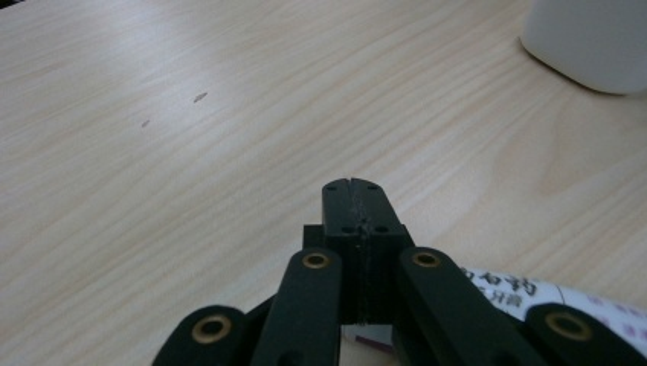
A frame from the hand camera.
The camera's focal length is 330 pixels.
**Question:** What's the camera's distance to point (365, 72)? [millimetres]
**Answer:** 186

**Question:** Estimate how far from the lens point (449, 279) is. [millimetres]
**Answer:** 65

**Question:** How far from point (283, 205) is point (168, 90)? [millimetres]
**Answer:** 109

